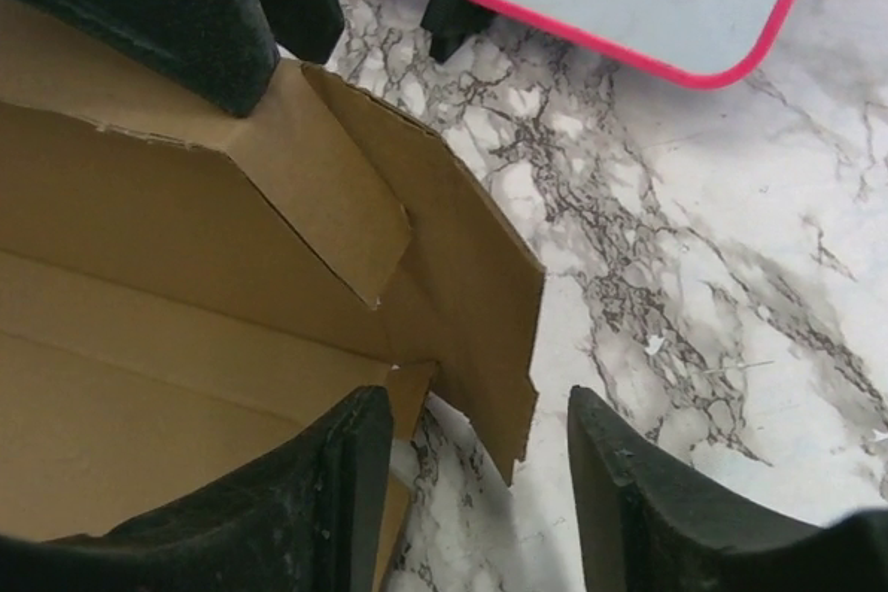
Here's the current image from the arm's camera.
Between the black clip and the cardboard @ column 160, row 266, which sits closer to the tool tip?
Nearer: the cardboard
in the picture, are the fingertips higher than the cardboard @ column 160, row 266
No
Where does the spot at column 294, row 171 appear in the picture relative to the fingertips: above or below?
Above
